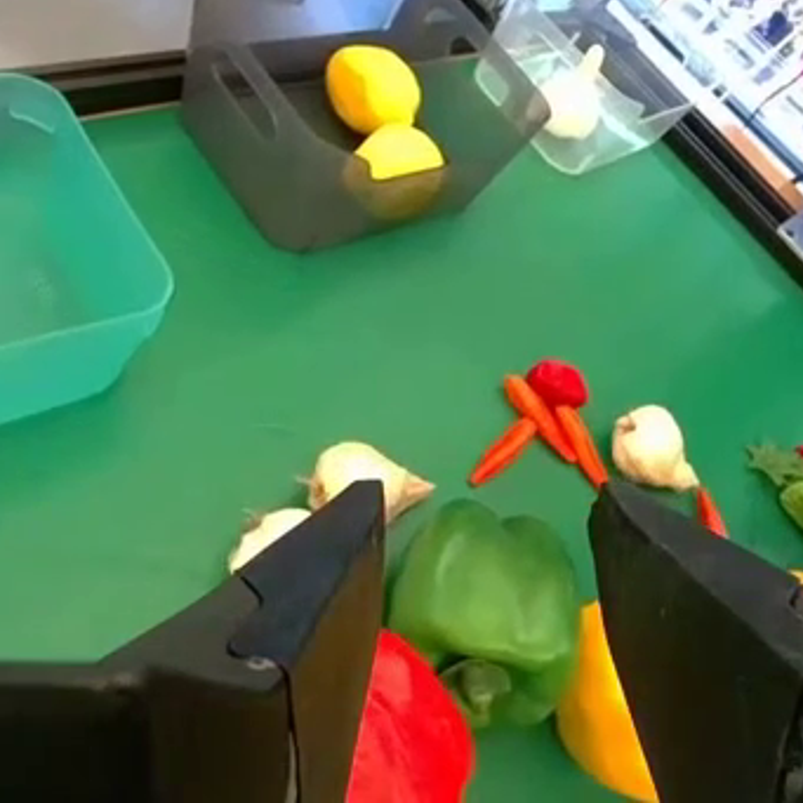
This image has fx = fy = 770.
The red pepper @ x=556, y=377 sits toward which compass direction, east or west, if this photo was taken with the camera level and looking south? West.
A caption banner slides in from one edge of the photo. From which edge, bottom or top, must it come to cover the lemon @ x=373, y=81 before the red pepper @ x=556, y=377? Top.
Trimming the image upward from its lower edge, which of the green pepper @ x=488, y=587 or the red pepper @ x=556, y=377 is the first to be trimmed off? The green pepper.
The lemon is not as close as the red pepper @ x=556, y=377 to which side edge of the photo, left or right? Right.
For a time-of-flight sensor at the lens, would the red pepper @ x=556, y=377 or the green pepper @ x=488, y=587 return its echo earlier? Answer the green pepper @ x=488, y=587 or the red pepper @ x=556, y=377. The green pepper.
